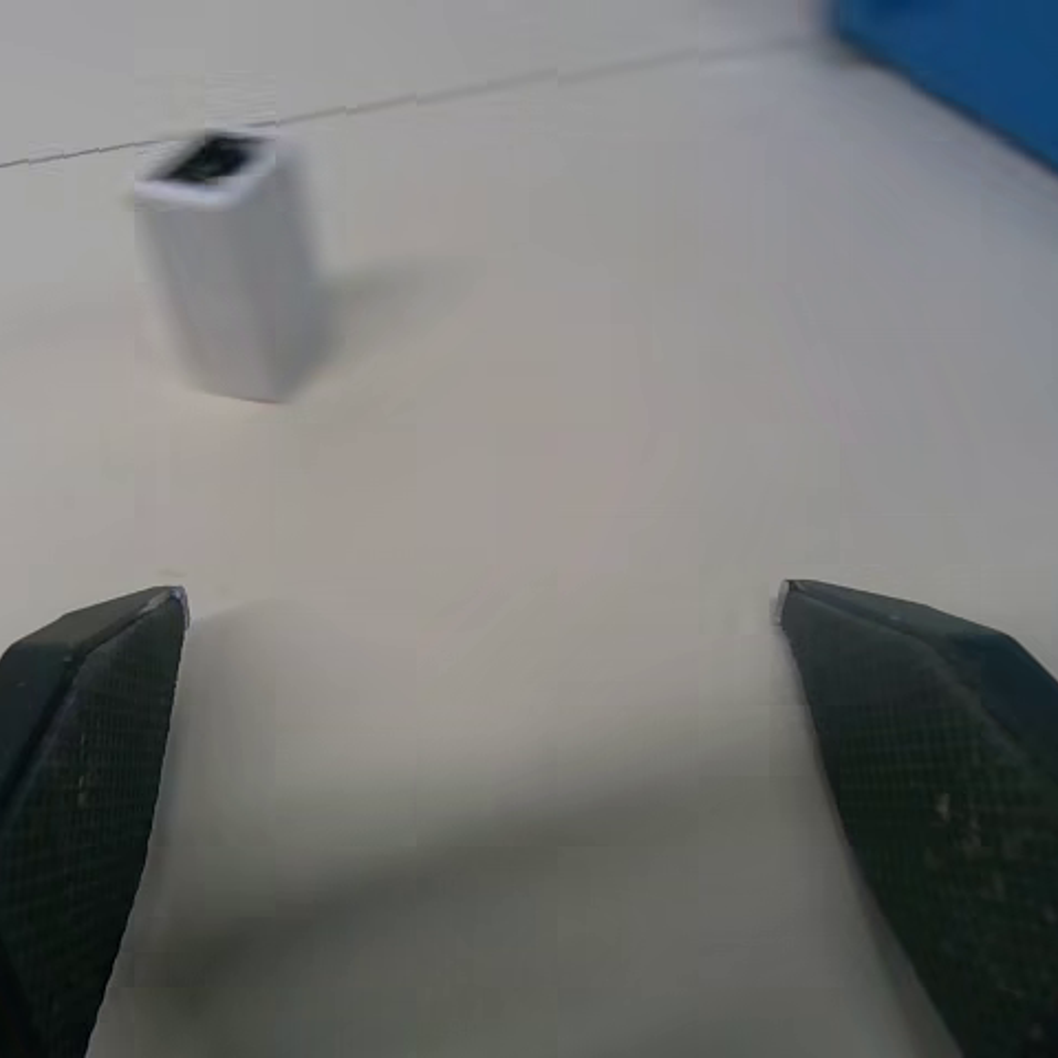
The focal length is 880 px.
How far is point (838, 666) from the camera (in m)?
0.085
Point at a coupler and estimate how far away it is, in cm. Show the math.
Position in the image: (228, 258)
Edge pixels: (206, 133), (257, 399)
Apparent size = √((257 - 206)² + (399 - 133)²) = 271 px
True size ≈ 3.8 cm
Depth = focal length × true size / apparent size = 880 × 3.8 / 271 = 12.3 cm
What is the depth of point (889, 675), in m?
0.078
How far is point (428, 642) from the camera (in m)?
0.103
